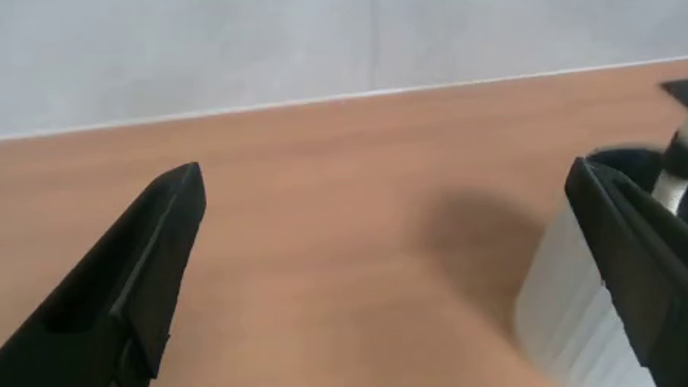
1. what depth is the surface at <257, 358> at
513 mm
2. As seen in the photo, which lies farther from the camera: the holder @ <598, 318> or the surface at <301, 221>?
the surface at <301, 221>
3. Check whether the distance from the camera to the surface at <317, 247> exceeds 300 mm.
yes
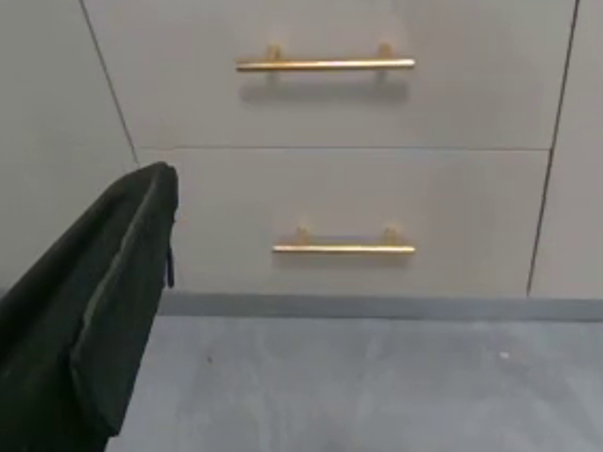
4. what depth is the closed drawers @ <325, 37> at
617 mm
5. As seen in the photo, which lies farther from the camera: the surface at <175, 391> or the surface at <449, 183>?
the surface at <175, 391>
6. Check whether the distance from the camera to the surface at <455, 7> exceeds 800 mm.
no
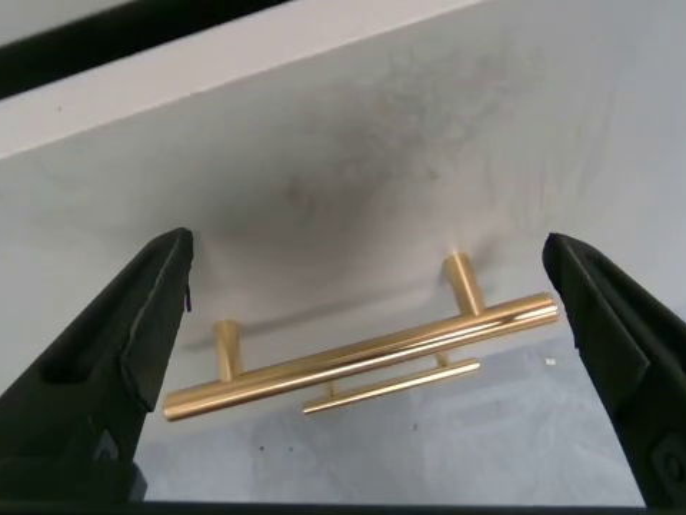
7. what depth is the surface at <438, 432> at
586 mm
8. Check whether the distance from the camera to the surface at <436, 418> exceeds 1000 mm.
no
